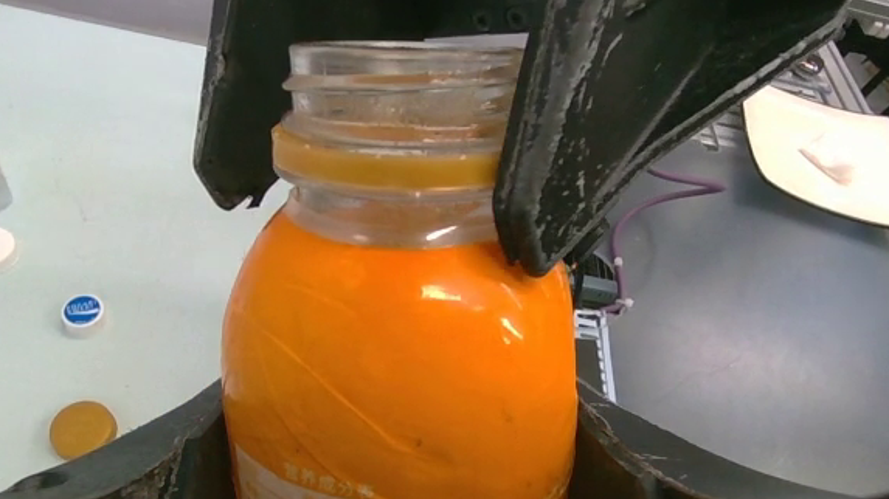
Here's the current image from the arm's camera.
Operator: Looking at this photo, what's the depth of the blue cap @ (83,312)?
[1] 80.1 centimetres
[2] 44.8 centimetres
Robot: 2
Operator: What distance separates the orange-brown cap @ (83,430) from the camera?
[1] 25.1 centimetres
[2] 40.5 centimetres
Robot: 2
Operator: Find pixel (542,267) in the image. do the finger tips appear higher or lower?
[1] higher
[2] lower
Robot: 2
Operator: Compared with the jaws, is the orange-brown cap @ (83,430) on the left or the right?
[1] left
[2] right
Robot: 1
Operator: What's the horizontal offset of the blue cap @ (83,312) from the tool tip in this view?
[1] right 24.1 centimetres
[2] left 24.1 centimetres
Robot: 2
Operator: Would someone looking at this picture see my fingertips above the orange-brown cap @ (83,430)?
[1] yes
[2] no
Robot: 1
